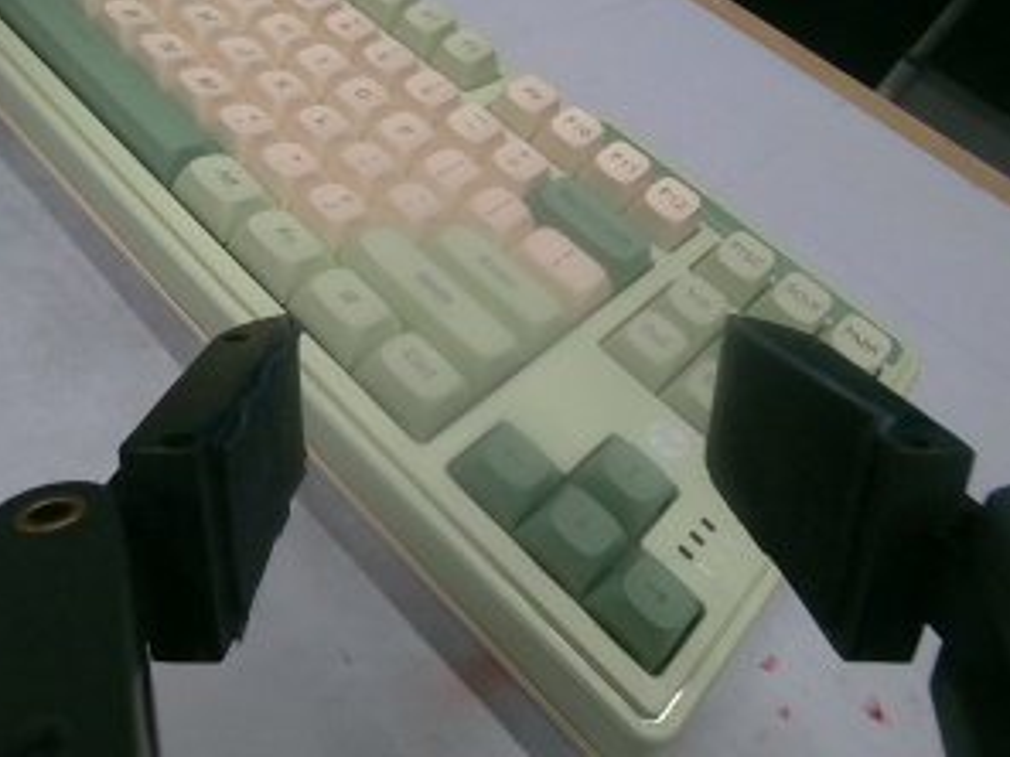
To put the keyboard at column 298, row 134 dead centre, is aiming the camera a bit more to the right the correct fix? no
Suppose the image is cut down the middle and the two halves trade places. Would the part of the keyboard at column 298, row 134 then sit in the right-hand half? yes
